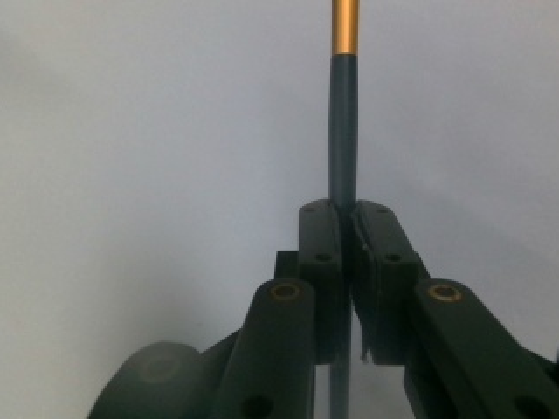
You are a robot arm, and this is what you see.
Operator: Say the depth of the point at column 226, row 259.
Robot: about 164mm
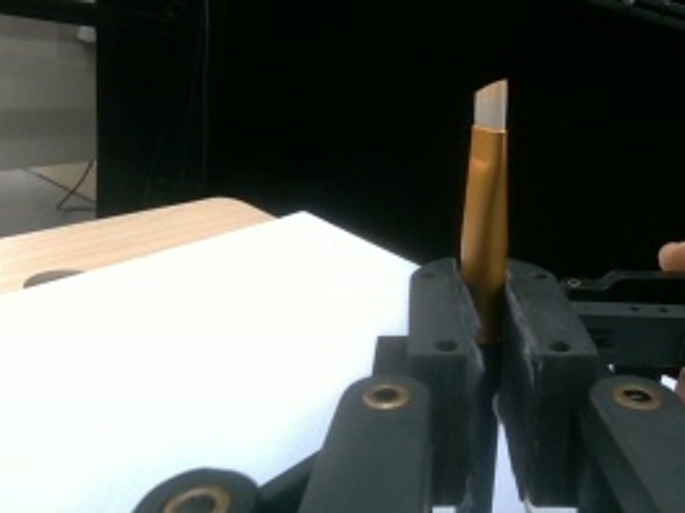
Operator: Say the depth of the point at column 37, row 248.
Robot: about 472mm
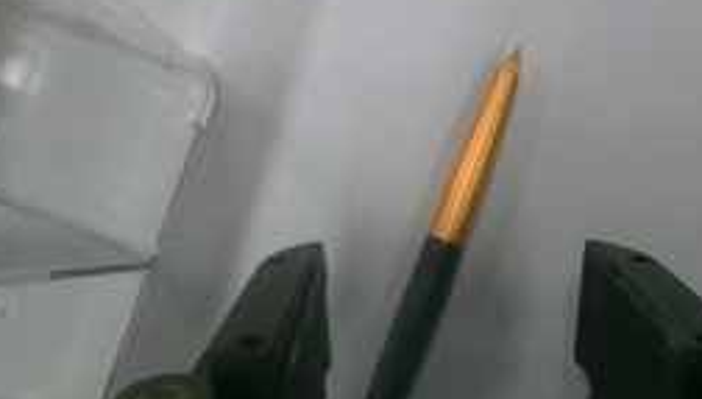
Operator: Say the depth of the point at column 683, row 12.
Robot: about 121mm
